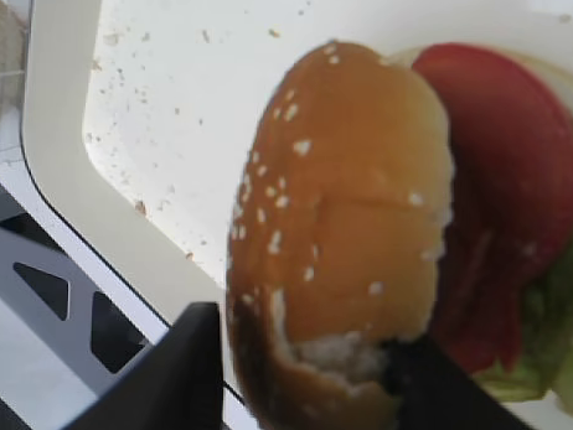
### The point at (x=461, y=233) or the point at (x=341, y=330): which one is farther away from the camera?
The point at (x=461, y=233) is further away.

### Tell me how far into the scene the point at (x=99, y=123) sits, measured from the camera. Report lengths in meters. A rough figure will do.
0.27 m.

### Of the point at (x=207, y=215) and the point at (x=378, y=300), which one is farther from the camera?
I'd go with the point at (x=207, y=215).

### Estimate the camera's range to the point at (x=153, y=164). Report lengths in meters. A rough figure will do.
Maybe 0.25 m.

